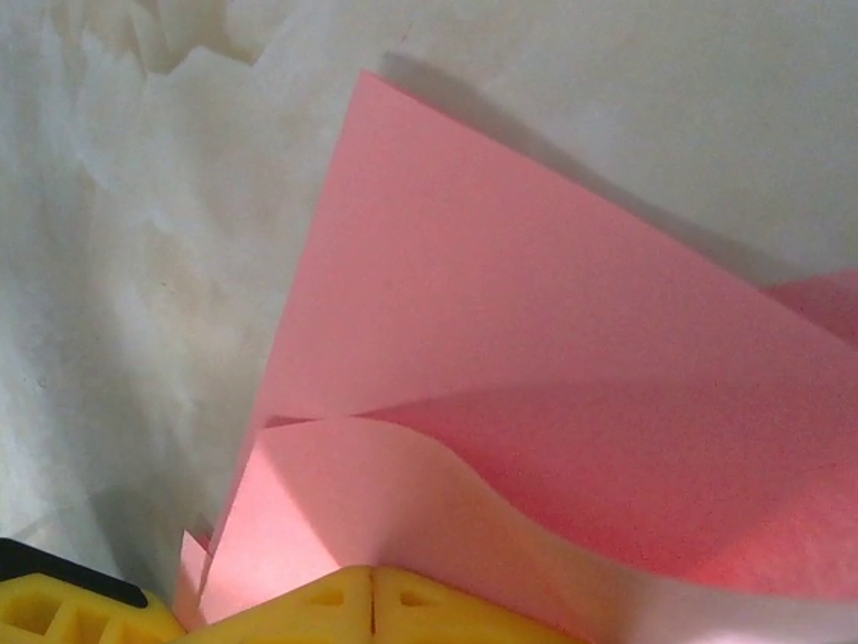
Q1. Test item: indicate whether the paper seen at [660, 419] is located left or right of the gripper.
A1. right

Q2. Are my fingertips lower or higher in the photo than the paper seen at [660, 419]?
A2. lower

